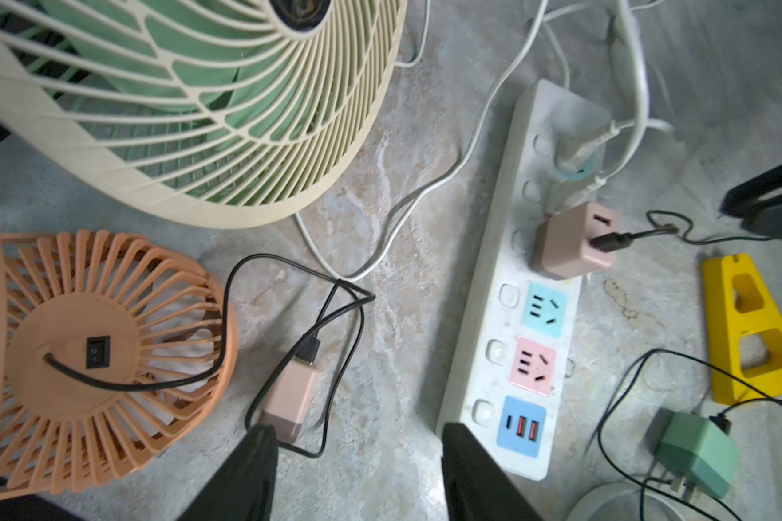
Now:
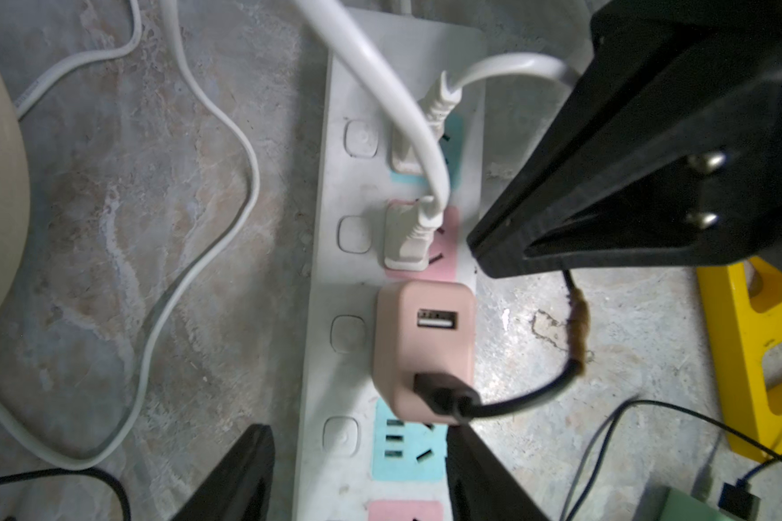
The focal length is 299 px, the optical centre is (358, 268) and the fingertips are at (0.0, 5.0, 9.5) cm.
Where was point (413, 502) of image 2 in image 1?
[541, 345]
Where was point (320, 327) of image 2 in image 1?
[507, 233]
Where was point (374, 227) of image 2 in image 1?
[543, 191]
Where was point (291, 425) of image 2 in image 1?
[459, 297]
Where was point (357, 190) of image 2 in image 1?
[536, 170]
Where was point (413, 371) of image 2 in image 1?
[591, 237]
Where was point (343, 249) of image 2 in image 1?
[526, 197]
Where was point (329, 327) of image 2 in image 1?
[512, 235]
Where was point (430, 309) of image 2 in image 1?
[599, 215]
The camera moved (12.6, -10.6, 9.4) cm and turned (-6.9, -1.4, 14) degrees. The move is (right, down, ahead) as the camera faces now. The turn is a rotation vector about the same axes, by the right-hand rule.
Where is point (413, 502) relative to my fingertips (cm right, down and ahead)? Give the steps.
Same point in image 1: (541, 345)
Lens distortion: small
Corrected for the turn = (541, 345) rotated by (6.9, 1.4, -14) degrees = (557, 262)
Shift in y = 262 - 502 = -240 px
Pixels from centre = 262 - 268 = -6 px
Depth = (focal length * move down - pixels from centre * move ahead) / shift = (299 * (-10.6) - (-6) * 9.4) / (-240) = (-3169.4 - (-56.4)) / (-240) = -3113 / (-240) = 13.0 cm
Right of the camera: about 2.4 cm
Down from the camera: about 9.5 cm
From the fingertips = (right, down, depth) - fingertips = (2.4, 9.5, 13.0) - (0.0, 5.0, 9.5) = (2.4, 4.5, 3.5) cm
Would the fingertips close on that exact spot? no
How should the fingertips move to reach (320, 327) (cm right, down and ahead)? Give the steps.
Same point in image 1: (507, 233)
Lens distortion: small
Corrected for the turn = (507, 233) rotated by (6.9, 1.4, -14) degrees = (503, 158)
Shift in x = 503 - 320 = 183 px
Pixels from centre = 503 - 358 = 145 px
Depth = (focal length * move right - pixels from centre * move ahead) / shift = (299 * 12.6 - 145 * 9.4) / 183 = (3767.4 - 1363) / 183 = 2404.4 / 183 = 13.1 cm
Right of the camera: about -1.7 cm
Down from the camera: about 2.4 cm
From the fingertips = (right, down, depth) - fingertips = (-1.7, 2.4, 13.1) - (0.0, 5.0, 9.5) = (-1.7, -2.6, 3.6) cm
Would the fingertips close on that exact spot? no
